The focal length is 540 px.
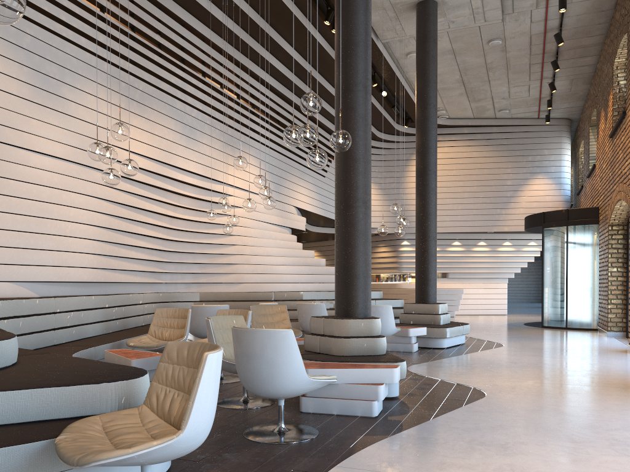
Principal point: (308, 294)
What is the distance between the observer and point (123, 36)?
7.30 metres

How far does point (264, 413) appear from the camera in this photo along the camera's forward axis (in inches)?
173

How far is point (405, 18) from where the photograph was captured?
10.1 metres

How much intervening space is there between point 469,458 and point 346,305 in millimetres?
2445

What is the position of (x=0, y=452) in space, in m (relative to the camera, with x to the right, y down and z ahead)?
(-1.28, 0.66, 2.26)

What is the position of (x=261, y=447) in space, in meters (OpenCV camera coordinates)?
(-0.31, 0.98, 3.49)

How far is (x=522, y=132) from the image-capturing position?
1675 cm

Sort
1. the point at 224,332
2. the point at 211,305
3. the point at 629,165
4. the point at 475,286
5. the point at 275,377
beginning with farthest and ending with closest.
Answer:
1. the point at 475,286
2. the point at 629,165
3. the point at 211,305
4. the point at 224,332
5. the point at 275,377

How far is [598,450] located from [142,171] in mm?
6653

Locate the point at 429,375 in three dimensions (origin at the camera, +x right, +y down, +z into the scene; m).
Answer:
(1.38, 0.93, 6.18)

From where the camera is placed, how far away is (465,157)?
17048mm

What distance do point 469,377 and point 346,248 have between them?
2084mm

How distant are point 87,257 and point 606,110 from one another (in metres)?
10.4

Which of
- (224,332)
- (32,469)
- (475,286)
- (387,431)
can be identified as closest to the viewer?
(32,469)

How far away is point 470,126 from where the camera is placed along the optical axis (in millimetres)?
16777

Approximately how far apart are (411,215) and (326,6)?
862 cm

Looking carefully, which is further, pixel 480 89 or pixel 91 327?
pixel 480 89

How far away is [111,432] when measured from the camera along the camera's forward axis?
2.51 meters

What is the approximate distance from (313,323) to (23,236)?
327 cm

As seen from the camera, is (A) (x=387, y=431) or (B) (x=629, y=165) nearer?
(A) (x=387, y=431)

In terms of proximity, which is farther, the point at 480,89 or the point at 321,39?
the point at 480,89

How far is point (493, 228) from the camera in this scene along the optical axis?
55.7 ft

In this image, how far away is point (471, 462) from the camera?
3169mm
